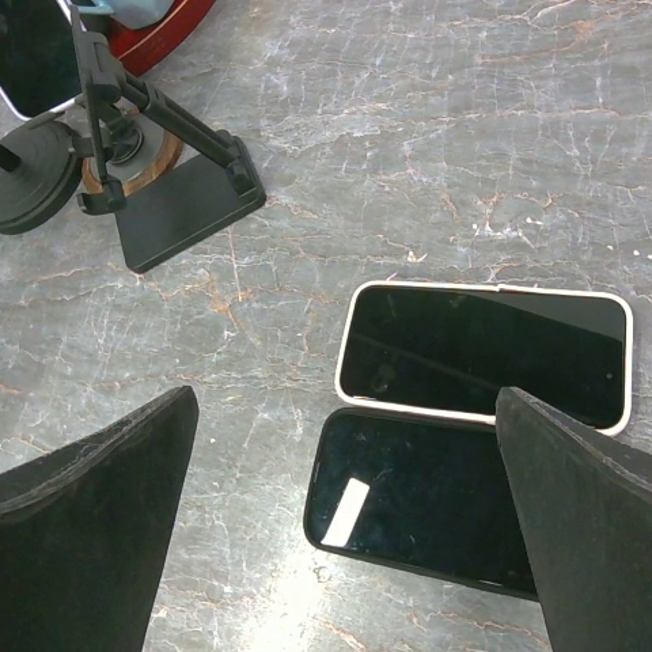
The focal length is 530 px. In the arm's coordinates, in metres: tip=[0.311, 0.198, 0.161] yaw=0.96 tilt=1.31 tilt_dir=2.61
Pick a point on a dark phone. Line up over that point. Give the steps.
Dark phone: at (21, 40)
Going straight down, the gripper lands at: (427, 476)
Gap right in the picture ≈ -0.233 m
Gap up in the picture ≈ 0.279 m
Picture right, in the arm's axes = (cos(yaw), sin(yaw)) = (cos(0.96), sin(0.96)) = (0.574, 0.819)
Picture up, in the arm's axes = (-sin(yaw), cos(yaw)) = (-0.819, 0.574)
Move = gap right · picture right + gap up · picture up = -0.233 · (0.574, 0.819) + 0.279 · (-0.819, 0.574) = (-0.362, -0.031) m
Target = tip + move = (0.311, 0.198) + (-0.362, -0.031) = (-0.051, 0.167) m
Length of the move = √((-0.362)² + (-0.031)²) = 0.363 m
Lined up already (within 0.02 m)? 0.363 ≥ 0.02, so no
